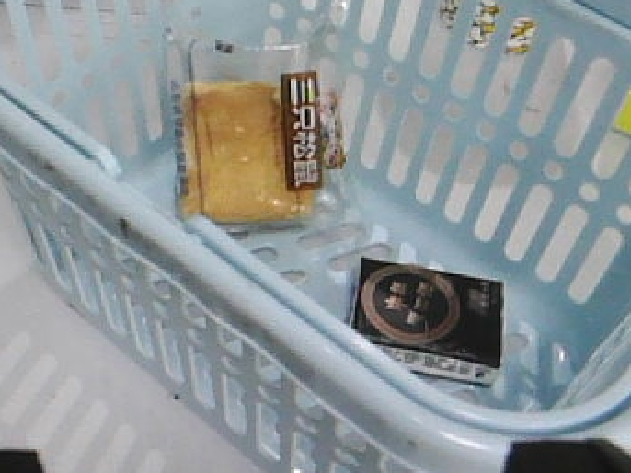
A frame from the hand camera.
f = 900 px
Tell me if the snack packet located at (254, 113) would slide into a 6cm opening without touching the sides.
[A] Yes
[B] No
B
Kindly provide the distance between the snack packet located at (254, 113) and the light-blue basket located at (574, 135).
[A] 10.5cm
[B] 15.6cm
B
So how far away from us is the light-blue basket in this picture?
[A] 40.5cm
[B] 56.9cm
A
